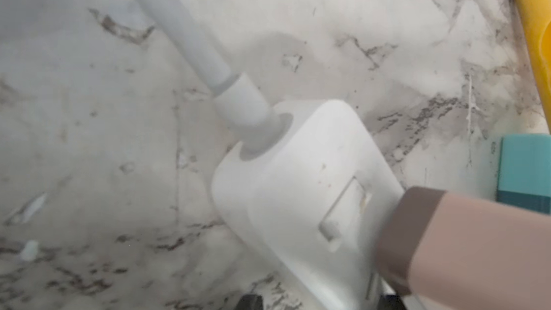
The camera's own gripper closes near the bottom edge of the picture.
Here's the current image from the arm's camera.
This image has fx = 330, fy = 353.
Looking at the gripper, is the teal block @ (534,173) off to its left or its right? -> right
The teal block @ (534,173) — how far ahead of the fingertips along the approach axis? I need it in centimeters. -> 8.4 centimeters
